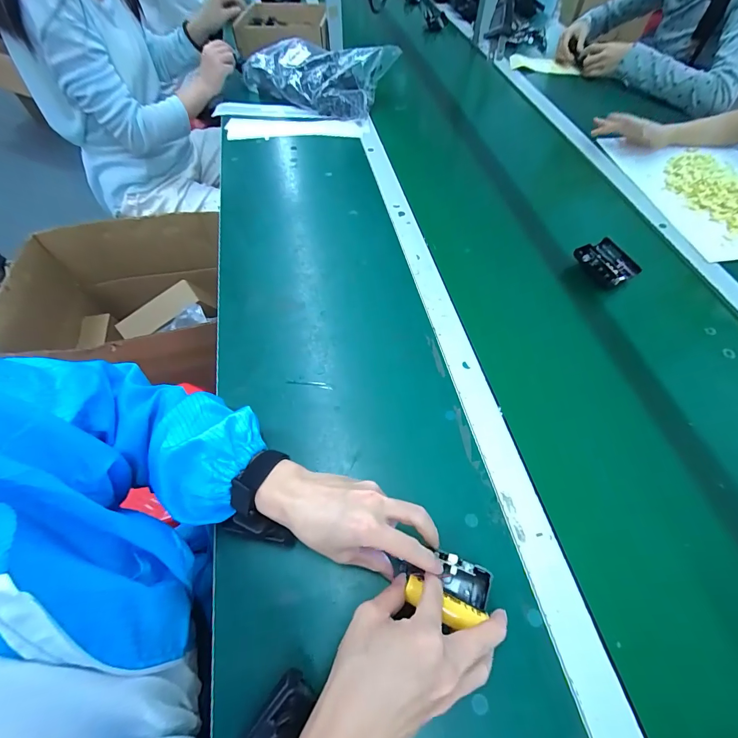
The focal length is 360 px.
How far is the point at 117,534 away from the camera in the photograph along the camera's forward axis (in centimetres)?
25.8

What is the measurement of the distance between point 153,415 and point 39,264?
104.3cm

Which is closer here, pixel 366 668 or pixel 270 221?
pixel 366 668

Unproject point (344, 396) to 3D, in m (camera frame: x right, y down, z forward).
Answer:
(-0.031, 0.034, 0.449)

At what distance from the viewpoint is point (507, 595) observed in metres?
0.340

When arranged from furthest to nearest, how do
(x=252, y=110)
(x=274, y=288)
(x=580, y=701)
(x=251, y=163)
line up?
(x=252, y=110)
(x=251, y=163)
(x=274, y=288)
(x=580, y=701)

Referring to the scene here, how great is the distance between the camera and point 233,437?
32.8cm

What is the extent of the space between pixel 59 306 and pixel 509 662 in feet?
4.536

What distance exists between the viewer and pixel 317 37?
3.288ft

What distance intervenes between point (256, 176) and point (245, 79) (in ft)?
1.252

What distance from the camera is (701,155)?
724mm

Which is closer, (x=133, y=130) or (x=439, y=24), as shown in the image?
(x=133, y=130)

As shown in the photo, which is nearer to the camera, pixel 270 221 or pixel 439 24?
pixel 270 221

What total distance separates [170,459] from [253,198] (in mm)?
557

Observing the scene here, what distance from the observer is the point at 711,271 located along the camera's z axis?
56.4 cm

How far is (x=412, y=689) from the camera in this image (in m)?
0.227

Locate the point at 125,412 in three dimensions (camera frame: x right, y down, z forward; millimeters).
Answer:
(-223, 40, 327)

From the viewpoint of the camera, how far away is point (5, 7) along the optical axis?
67.6 centimetres

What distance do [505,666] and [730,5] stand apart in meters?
1.293

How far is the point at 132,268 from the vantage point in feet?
3.506

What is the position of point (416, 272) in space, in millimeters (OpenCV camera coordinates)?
(75, -152, 562)

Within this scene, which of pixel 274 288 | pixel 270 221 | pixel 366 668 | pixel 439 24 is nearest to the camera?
pixel 366 668

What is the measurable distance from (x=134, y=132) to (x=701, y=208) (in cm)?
121.6
